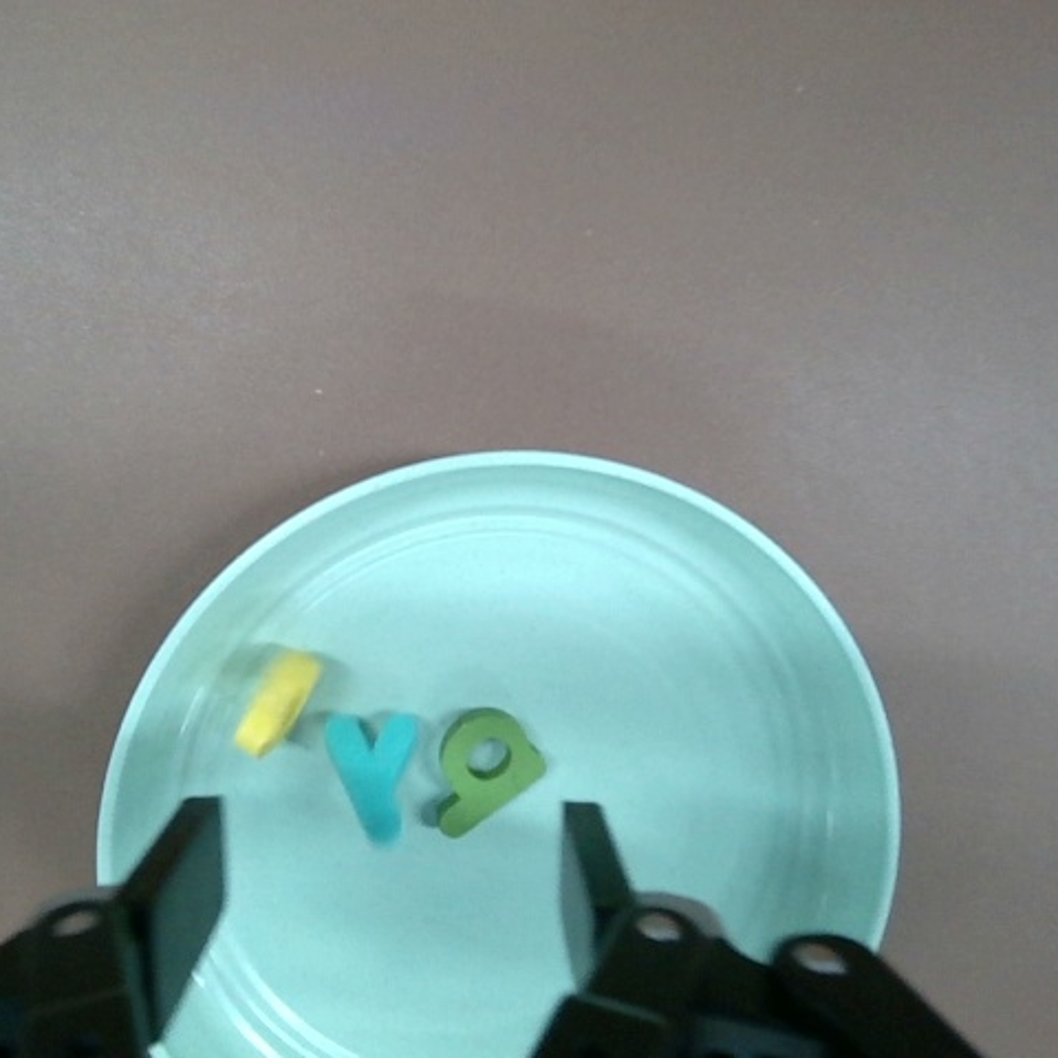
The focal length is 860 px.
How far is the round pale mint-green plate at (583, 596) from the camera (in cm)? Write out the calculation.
Real size ≈ 19.2 cm
Opposite edges: (99, 876), (849, 638)
Apparent size = √((849 - 99)² + (876 - 638)²) = 787 px
Depth = focal length × real size / apparent size = 860 × 19.2 / 787 = 21.0 cm
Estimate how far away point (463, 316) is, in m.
0.223
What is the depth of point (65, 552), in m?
0.219
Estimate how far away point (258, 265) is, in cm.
21.7
